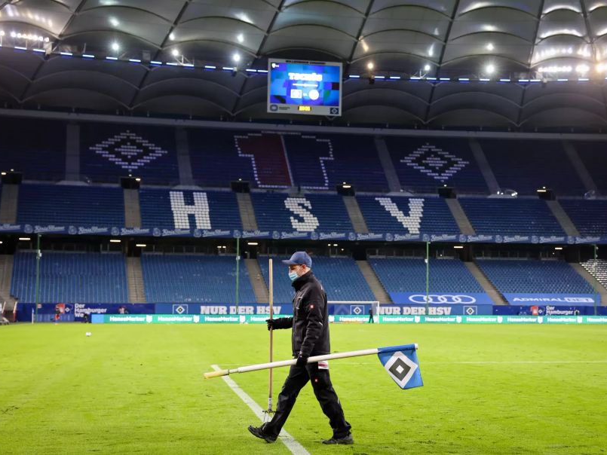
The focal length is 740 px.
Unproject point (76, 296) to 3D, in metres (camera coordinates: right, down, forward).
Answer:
(-19.31, 5.87, 63.23)

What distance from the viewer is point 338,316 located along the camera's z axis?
6330cm

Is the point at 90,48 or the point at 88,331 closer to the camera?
the point at 88,331

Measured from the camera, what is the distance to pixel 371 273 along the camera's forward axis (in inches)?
2872

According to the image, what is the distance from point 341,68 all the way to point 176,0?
44.1ft

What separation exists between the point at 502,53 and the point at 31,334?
145 ft

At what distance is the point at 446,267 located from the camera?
75.1 metres

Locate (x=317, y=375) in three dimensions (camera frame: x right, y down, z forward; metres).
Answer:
(0.17, 1.88, 9.37)

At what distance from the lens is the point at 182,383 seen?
1627 centimetres

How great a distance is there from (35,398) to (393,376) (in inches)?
293

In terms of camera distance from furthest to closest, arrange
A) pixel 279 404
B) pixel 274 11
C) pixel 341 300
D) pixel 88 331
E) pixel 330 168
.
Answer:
1. pixel 330 168
2. pixel 341 300
3. pixel 274 11
4. pixel 88 331
5. pixel 279 404

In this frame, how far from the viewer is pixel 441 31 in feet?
189

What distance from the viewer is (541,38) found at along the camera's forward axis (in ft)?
195

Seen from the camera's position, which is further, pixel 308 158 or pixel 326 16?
pixel 308 158

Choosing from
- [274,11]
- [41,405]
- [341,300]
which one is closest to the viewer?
[41,405]

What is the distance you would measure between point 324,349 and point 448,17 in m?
49.8

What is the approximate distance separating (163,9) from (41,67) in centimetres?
1673

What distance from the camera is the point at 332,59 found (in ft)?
205

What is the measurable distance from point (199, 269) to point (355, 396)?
56807mm

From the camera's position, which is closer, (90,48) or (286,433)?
(286,433)

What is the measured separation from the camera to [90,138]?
7571cm

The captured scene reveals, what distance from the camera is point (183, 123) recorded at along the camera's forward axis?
79.0 meters

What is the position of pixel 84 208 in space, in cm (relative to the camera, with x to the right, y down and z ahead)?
(-2060, -181, 7001)
